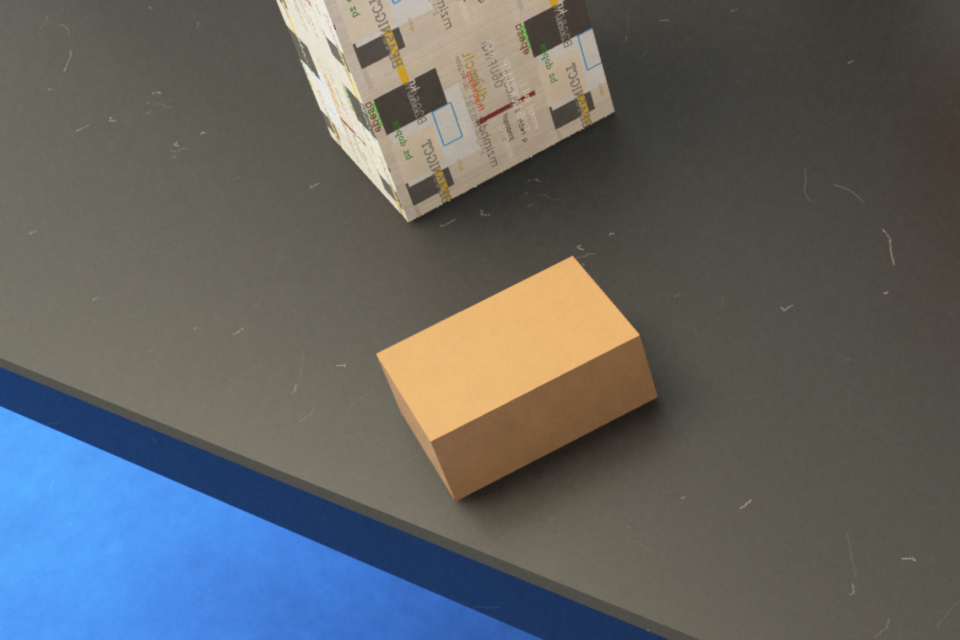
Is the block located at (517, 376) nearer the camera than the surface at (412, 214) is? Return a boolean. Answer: True
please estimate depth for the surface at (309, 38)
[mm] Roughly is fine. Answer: 555
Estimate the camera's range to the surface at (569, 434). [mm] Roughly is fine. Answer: 464
